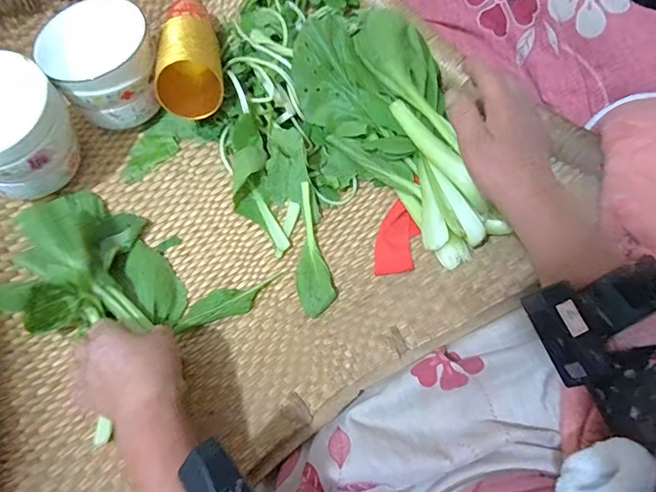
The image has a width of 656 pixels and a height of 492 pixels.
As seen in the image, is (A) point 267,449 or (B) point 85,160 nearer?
(A) point 267,449

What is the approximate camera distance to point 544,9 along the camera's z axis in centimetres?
57.0

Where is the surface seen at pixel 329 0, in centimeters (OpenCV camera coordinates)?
(0.1, -32.0, 59.0)

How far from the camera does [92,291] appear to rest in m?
0.42

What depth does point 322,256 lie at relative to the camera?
1.602 ft

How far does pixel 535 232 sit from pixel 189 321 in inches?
12.80

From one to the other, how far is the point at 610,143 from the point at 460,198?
137 millimetres

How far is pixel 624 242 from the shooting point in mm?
395

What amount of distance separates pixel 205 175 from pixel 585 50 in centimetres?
48.7

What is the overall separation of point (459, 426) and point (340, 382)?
0.11 m

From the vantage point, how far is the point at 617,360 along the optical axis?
0.32 meters

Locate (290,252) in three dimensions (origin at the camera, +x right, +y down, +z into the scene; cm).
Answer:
(-4.2, 0.8, 49.2)

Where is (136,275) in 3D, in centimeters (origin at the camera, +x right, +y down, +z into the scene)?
(-20.5, 3.2, 47.0)

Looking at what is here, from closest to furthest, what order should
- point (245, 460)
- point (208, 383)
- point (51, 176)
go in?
1. point (245, 460)
2. point (208, 383)
3. point (51, 176)

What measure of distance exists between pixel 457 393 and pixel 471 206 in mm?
174

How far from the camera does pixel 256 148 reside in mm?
520

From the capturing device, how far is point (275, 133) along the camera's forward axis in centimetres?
51.2

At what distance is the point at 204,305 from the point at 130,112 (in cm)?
26.3

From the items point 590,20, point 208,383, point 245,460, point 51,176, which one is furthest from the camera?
point 590,20

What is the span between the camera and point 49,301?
0.40 m

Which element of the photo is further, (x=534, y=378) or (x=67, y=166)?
(x=67, y=166)

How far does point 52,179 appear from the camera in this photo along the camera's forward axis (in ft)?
1.61

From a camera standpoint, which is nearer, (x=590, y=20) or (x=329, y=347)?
(x=329, y=347)
